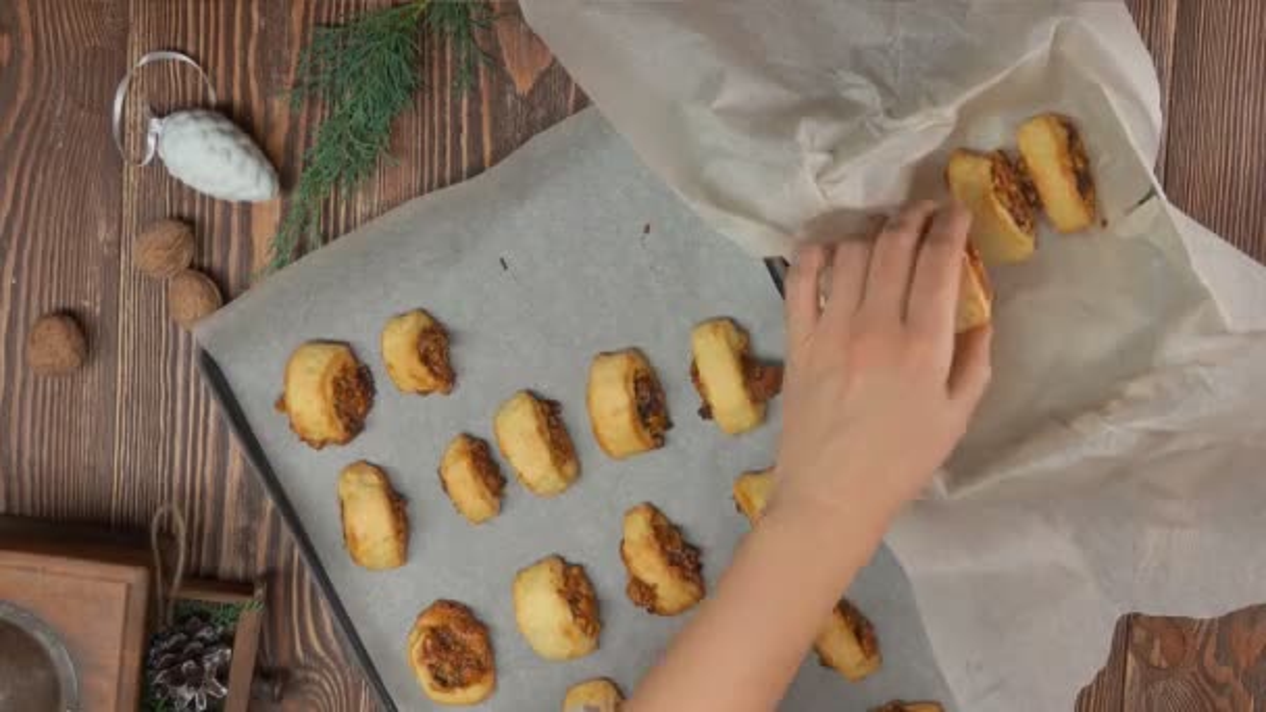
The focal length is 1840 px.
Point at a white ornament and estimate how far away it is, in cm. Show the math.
Position in the image: (200, 144)
Edge pixels: (119, 82), (271, 198)
Apparent size = √((271 − 119)² + (198 − 82)²) = 191 px
Physical size ≈ 10.3 cm
Distance from the camera = focal length × physical size / apparent size = 1840 × 10.3 / 191 = 99.2 cm
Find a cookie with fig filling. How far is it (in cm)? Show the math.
Position in the image: (1058, 171)
Edge pixels: (1040, 115), (1079, 230)
Apparent size = √((1079 − 1040)² + (230 − 115)²) = 121 px
Physical size ≈ 6.0 cm
Distance from the camera = focal length × physical size / apparent size = 1840 × 6.0 / 121 = 91.2 cm
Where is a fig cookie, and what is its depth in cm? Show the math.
Position in the image: (731, 375)
Edge pixels: (709, 319), (752, 427)
Apparent size = √((752 − 709)² + (427 − 319)²) = 116 px
Physical size ≈ 6.1 cm
Distance from the camera = focal length × physical size / apparent size = 1840 × 6.1 / 116 = 96.8 cm
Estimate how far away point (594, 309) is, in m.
0.986
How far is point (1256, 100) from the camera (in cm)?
98.3
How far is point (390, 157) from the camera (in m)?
1.011
